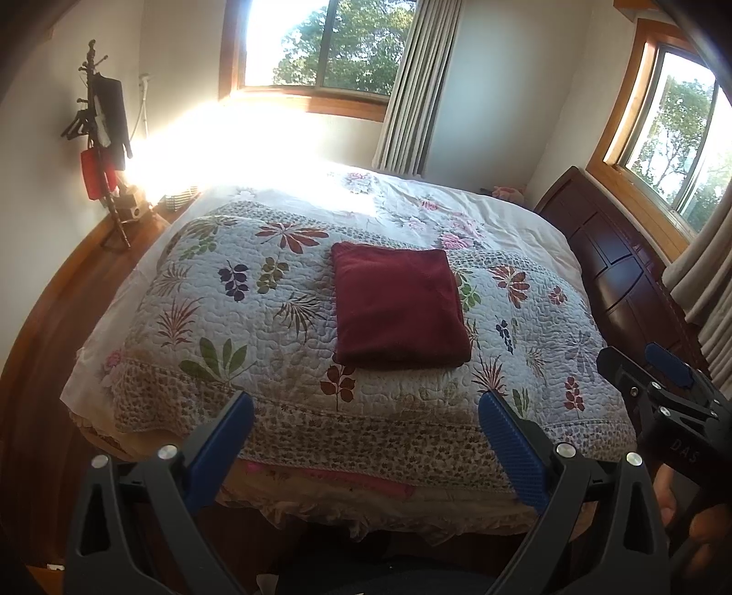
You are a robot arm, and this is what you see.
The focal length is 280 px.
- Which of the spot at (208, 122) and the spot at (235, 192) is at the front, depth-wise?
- The spot at (235, 192)
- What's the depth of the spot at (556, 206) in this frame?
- About 143.1 centimeters
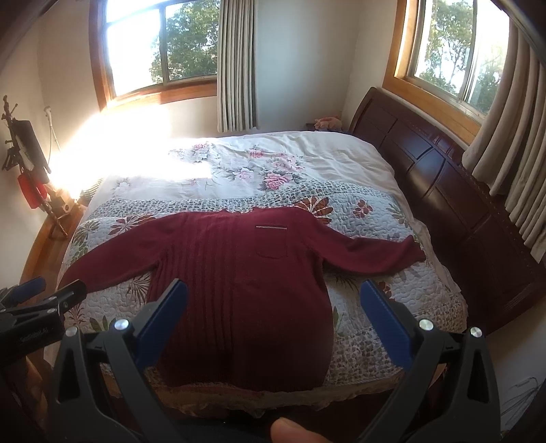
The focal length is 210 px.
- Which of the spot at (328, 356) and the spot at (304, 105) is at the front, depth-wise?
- The spot at (328, 356)
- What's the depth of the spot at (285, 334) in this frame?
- About 41.4 centimeters
